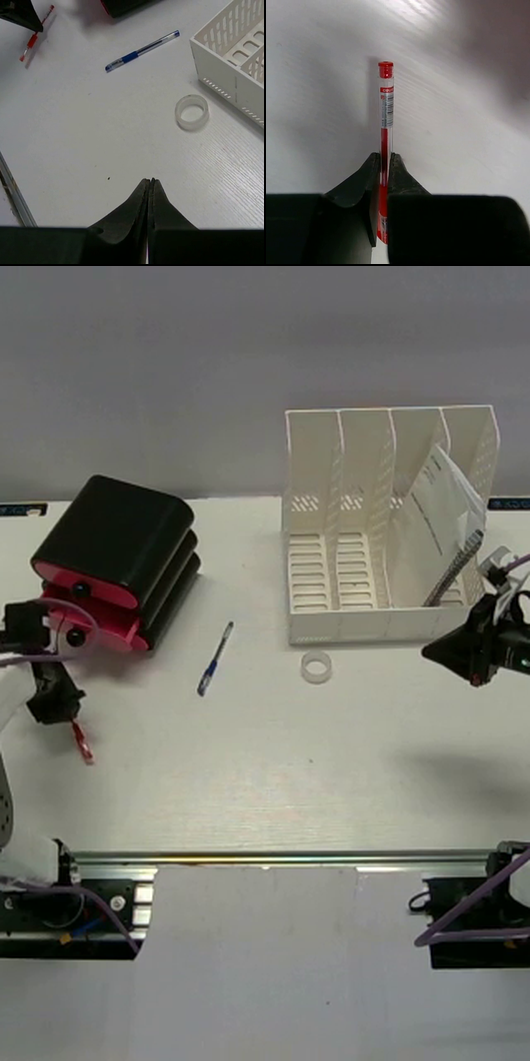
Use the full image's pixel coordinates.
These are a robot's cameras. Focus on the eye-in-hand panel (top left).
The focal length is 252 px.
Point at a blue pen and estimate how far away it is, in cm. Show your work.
Pixel: (142, 51)
Endpoints: (105, 70), (179, 31)
Size in pixels = sqrt((179 - 105)^2 + (70 - 31)^2) = 84 px
Real size ≈ 15.2 cm
Depth = focal length * real size / size in pixels = 252 * 15.2 / 84 = 45.6 cm
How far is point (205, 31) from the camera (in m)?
0.338
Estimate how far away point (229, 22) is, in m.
0.359
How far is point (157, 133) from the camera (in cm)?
40.0
